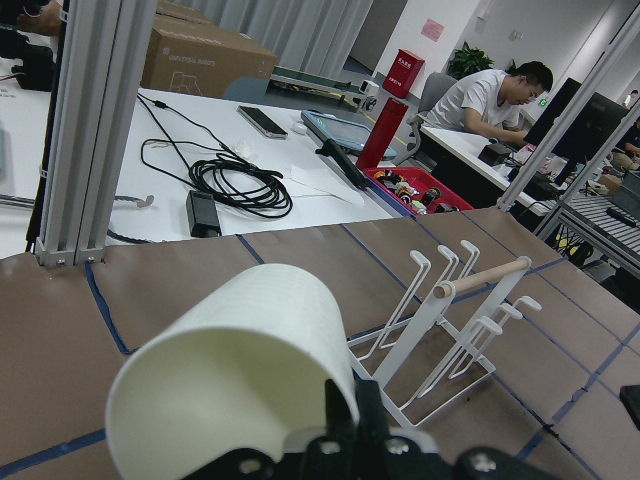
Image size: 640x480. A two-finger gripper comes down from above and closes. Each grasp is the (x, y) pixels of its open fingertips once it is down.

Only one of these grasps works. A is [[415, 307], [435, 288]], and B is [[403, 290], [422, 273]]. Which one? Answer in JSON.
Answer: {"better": "B", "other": "misses"}

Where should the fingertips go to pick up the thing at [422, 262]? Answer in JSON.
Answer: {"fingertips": [[390, 268], [426, 292]]}

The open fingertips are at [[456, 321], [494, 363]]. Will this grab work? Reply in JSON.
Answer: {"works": true}

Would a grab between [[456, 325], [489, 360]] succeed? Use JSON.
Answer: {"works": true}

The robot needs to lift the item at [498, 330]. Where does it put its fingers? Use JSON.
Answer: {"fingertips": [[451, 340], [494, 340]]}

